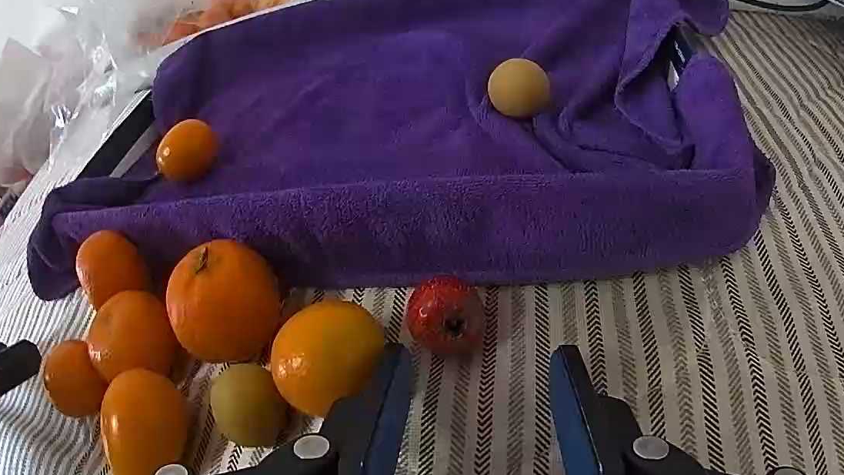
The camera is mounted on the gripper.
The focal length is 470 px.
How wide do my fingers need to spread to hold the small dull yellow-brown round fruit at (518, 86)? Use cm.
2.7 centimeters
So which is further, the small dull yellow-brown round fruit at (518, 86) or the orange at (326, 353)?
The small dull yellow-brown round fruit
Of the dark red fruit at (446, 309) and the purple towel, which is a longer way from the camera?
The purple towel
How much is the width of the dark red fruit at (446, 309)? Use cm.
2.2 centimeters
